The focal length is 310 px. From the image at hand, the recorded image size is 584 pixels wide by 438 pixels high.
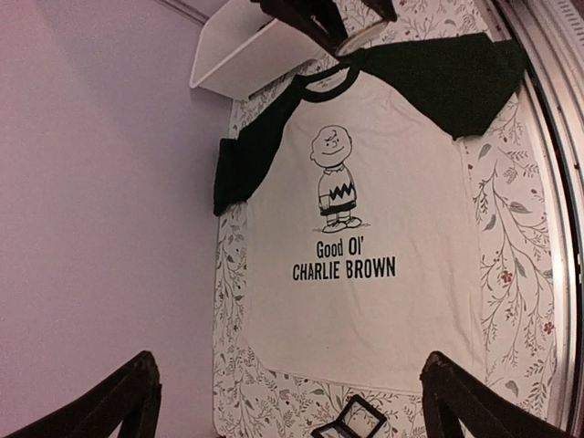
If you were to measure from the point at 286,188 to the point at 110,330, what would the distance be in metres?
0.478

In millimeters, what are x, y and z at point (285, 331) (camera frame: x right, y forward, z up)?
(-9, 572, -226)

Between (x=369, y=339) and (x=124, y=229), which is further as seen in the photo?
(x=124, y=229)

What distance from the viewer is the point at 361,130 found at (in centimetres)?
54.7

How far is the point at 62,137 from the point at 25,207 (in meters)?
0.166

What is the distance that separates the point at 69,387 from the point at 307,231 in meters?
0.578

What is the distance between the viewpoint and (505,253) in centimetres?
34.5

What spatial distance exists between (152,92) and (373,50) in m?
0.534

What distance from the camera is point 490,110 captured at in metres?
0.382

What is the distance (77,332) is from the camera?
48.5cm

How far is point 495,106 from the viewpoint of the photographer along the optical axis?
0.377 meters

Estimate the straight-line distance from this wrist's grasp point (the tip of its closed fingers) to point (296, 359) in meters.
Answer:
0.498

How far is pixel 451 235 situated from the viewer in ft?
1.320

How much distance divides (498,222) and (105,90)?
2.645ft

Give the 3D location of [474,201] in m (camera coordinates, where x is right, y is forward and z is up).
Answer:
(0.262, 0.389, 0.019)

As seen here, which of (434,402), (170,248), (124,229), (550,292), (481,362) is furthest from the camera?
(170,248)

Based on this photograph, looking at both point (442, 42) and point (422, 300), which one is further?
point (442, 42)

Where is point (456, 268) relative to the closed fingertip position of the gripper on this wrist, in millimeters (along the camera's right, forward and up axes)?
(232, 294, -23)

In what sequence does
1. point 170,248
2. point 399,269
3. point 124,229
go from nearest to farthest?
point 399,269
point 124,229
point 170,248

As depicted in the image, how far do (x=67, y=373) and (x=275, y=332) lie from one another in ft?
1.430

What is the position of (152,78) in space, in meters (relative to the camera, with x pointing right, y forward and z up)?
(-0.352, 0.696, 0.350)

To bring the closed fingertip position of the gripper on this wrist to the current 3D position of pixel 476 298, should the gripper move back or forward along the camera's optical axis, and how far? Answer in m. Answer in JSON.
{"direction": "forward", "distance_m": 0.264}

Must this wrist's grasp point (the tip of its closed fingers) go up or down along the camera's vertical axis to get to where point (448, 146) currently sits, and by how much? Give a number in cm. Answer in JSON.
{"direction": "up", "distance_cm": 15.7}

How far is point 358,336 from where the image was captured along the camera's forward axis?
46.8 cm

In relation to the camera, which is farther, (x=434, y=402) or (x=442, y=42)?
(x=442, y=42)

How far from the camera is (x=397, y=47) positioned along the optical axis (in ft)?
1.710

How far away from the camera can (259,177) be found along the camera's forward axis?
0.708 metres
